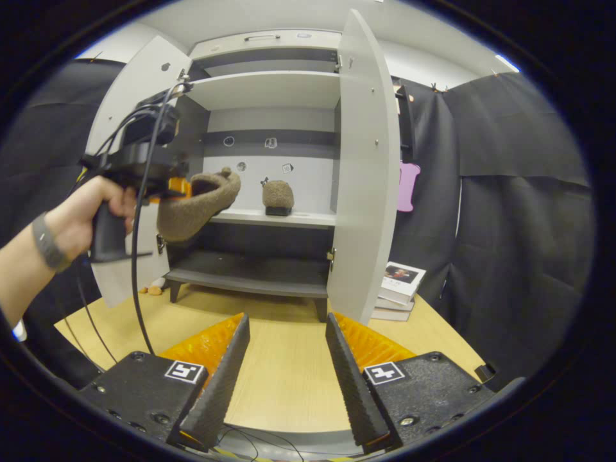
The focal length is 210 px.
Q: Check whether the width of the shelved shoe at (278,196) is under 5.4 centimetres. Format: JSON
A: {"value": false}
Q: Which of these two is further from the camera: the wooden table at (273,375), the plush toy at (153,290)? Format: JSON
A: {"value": "plush toy"}
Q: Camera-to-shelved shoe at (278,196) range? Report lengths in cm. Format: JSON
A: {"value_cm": 44.8}
